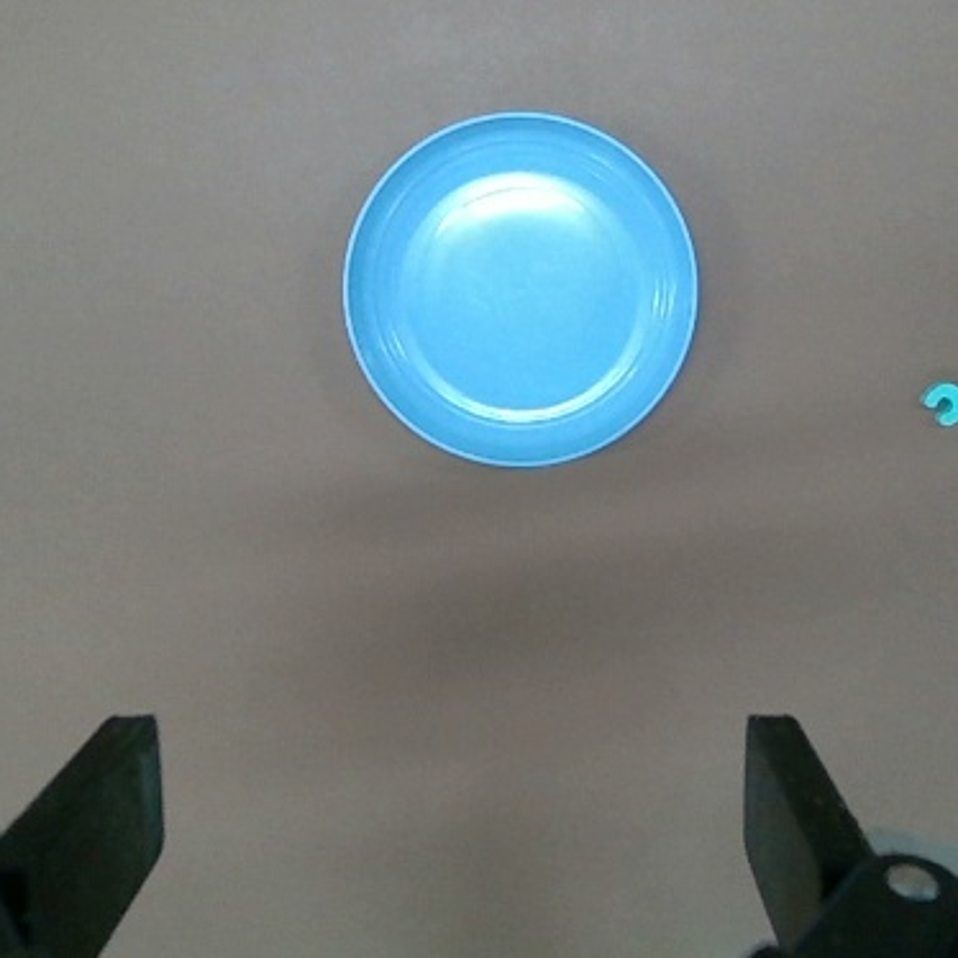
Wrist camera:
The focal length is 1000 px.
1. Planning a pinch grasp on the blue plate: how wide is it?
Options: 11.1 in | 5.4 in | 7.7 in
7.7 in
